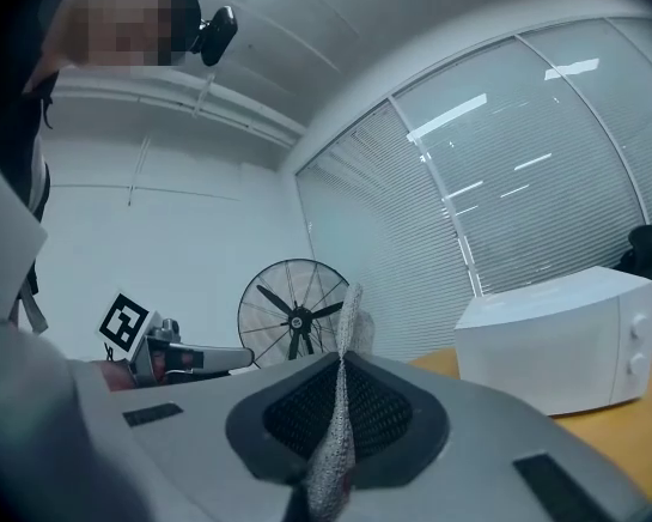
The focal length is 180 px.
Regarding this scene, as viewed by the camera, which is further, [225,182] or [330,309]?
[225,182]

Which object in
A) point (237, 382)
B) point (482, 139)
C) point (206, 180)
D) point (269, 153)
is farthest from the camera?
point (269, 153)

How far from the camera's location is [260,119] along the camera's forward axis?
4.525 feet

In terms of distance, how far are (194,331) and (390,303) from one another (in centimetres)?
119.0

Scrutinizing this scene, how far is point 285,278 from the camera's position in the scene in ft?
3.492

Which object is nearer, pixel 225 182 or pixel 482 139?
pixel 482 139

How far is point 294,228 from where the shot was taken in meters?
1.609

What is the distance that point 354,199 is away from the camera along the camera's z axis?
3.946 ft

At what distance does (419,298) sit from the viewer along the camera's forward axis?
0.923 m

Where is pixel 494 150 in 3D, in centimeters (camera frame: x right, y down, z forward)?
(81.0, -55.3, 58.9)

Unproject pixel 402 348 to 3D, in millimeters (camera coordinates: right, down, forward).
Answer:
(466, 545, 989)

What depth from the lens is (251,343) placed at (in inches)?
38.69

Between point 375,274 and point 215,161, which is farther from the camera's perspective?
point 215,161

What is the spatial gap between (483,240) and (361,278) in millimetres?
750

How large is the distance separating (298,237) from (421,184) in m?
1.055

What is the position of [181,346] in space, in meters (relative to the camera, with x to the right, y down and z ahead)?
(-0.163, 0.094, 0.163)

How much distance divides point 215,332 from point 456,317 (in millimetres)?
1379

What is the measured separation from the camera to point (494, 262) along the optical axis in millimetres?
647

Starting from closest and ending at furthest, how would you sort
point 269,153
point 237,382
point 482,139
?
point 237,382
point 482,139
point 269,153

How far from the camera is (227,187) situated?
138.9 cm

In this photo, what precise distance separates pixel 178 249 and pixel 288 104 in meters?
1.785

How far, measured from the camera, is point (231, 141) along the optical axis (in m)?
1.570

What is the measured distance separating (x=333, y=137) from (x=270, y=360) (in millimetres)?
1634
